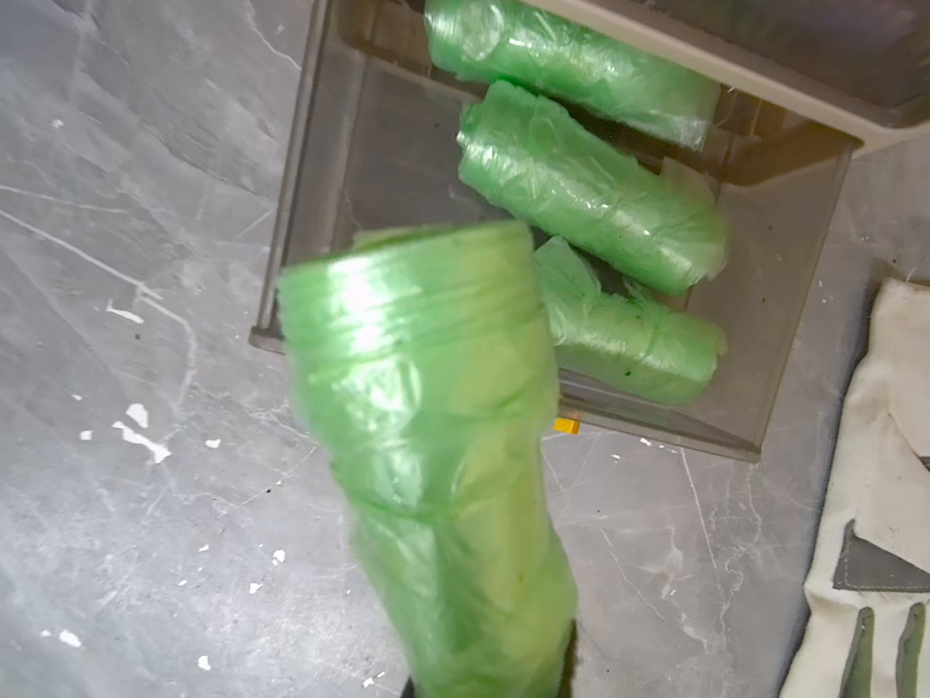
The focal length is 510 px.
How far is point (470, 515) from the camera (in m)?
0.066
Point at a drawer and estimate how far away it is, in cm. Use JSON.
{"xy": [371, 172], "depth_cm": 22.7}
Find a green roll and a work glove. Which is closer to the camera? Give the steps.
Green roll: at (537, 166), depth ≈ 19.2 cm
Work glove: at (910, 560), depth ≈ 29.5 cm
Compare the depths: 19.2 < 29.5
Closer: green roll
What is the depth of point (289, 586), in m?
0.239
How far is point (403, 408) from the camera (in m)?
0.062
